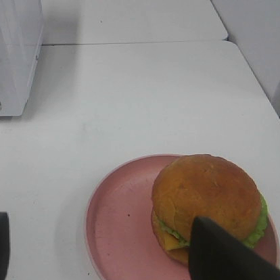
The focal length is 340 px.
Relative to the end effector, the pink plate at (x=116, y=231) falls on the right.
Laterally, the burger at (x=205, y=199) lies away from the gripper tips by 8.2 cm to the right.
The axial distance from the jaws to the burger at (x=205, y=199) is 12.7 cm.
